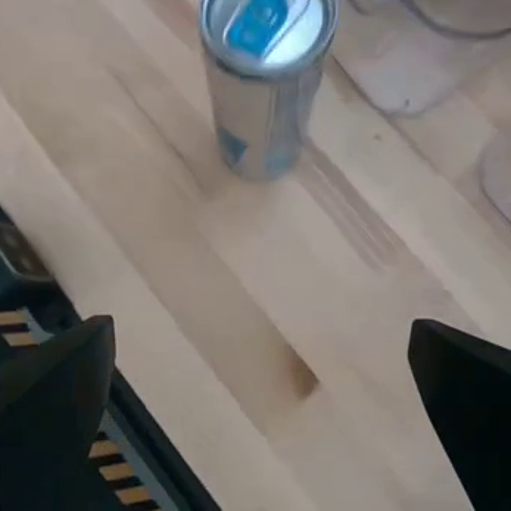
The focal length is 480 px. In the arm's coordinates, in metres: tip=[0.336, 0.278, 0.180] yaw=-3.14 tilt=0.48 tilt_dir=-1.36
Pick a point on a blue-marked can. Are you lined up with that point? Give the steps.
Blue-marked can: pixel (267, 18)
Where the gripper would land: (269, 313)
Error right in the image ≈ 0.001 m
Error up in the image ≈ 0.112 m
Image right, in the arm's axes = (cos(yaw), sin(yaw)) = (cos(-3.14), sin(-3.14)) = (-1.000, -0.002)
Image up, in the arm's axes = (-sin(yaw), cos(yaw)) = (0.002, -1.000)
Move = error right × image right + error up × image up = 0.001 × (-1.000, -0.002) + 0.112 × (0.002, -1.000) = (-0.001, -0.112) m
Goal = tip + move = (0.336, 0.278) + (-0.001, -0.112) = (0.335, 0.166) m
Distance to move = √((-0.001)² + (-0.112)²) = 0.112 m
Lined up (within 0.02 m)? 0.112 ≥ 0.02, so no
